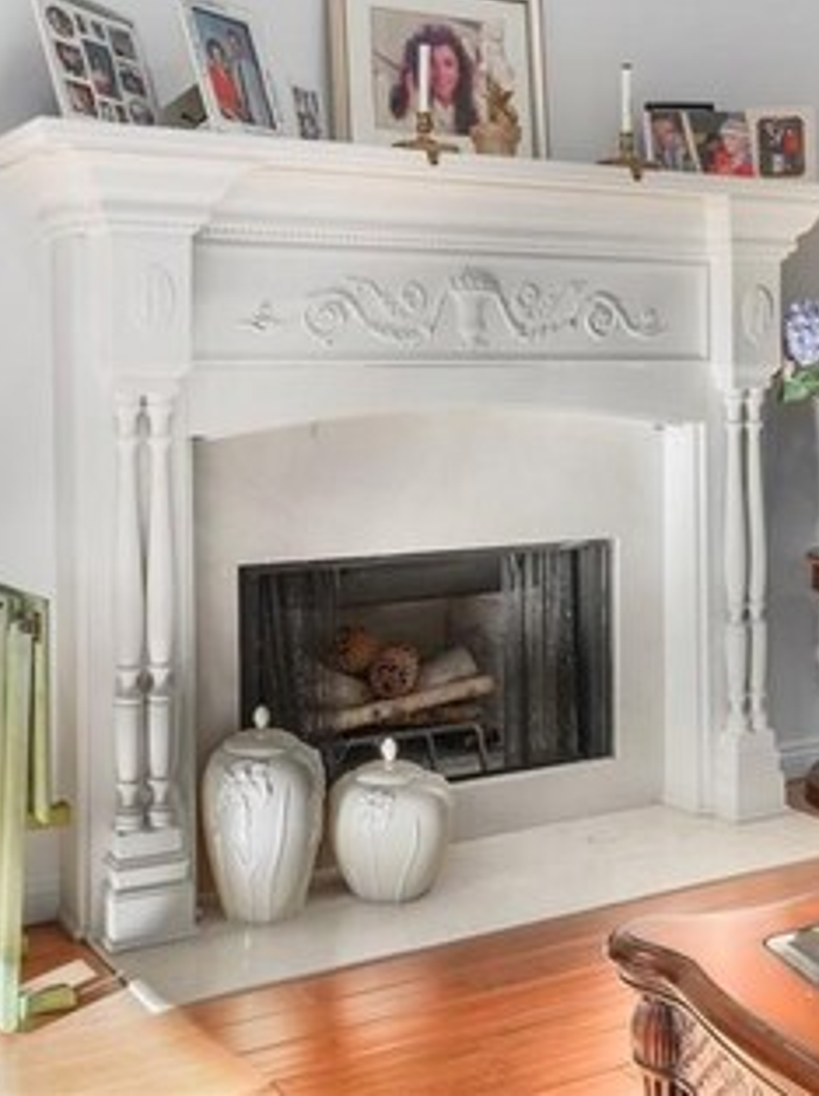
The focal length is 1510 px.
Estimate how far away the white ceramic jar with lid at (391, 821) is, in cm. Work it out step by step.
Edges: (391, 737), (391, 905)
Actual size: about 34.3 cm
Size in the image = 905 - 737 = 168 px
Distance = focal length * actual size / size in the image = 1510 * 34.3 / 168 = 308.3 cm
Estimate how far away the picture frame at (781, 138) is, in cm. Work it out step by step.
Edges: (781, 107), (781, 179)
Actual size: about 18.3 cm
Size in the image = 179 - 107 = 72 px
Distance = focal length * actual size / size in the image = 1510 * 18.3 / 72 = 383.8 cm
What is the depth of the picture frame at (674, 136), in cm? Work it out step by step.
Edges: (641, 111), (715, 111)
Actual size: about 17.9 cm
Size in the image = 715 - 641 = 74 px
Distance = focal length * actual size / size in the image = 1510 * 17.9 / 74 = 365.3 cm
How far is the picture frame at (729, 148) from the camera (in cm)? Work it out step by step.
Edges: (723, 110), (723, 176)
Actual size: about 16.3 cm
Size in the image = 176 - 110 = 66 px
Distance = focal length * actual size / size in the image = 1510 * 16.3 / 66 = 372.9 cm
